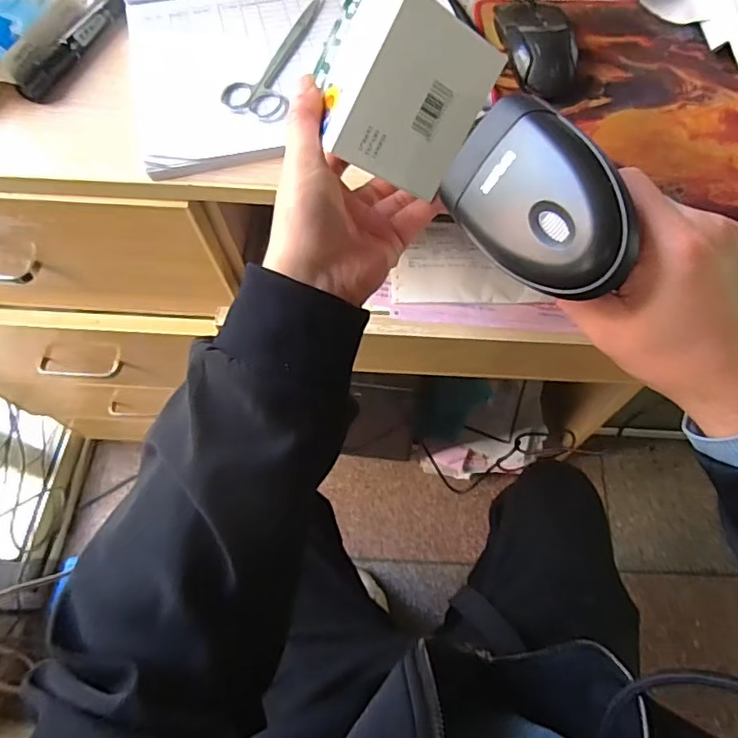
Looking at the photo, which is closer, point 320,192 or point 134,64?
point 320,192

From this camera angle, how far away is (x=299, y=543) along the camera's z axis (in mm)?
303

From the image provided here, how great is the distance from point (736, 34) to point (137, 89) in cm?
49.8

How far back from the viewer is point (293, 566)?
30.4cm

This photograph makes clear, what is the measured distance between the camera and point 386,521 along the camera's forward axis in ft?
3.595

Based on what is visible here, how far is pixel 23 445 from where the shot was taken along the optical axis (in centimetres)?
92.4

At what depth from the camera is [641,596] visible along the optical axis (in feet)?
3.439

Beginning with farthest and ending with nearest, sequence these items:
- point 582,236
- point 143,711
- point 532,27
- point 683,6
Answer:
point 683,6 > point 532,27 > point 143,711 > point 582,236

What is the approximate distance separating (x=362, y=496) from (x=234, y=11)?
2.806 feet

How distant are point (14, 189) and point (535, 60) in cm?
43.5

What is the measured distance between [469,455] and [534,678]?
670mm

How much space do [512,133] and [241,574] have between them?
0.249m

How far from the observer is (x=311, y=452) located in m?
0.294

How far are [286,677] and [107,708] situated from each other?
0.987 feet

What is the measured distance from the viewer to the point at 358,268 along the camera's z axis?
1.002 ft

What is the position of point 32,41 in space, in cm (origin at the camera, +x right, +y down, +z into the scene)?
(-27.1, -26.9, 44.5)

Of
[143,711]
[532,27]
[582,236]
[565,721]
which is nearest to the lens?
[582,236]

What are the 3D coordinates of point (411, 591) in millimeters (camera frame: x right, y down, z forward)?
(86, 400, 1051)

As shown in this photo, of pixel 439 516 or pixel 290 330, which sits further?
pixel 439 516

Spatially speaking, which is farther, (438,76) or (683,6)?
(683,6)

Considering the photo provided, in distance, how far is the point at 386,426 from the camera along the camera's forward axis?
77.1 cm

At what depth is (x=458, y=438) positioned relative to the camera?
3.311 feet

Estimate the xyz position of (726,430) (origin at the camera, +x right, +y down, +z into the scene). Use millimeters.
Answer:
(171, 28, 251)
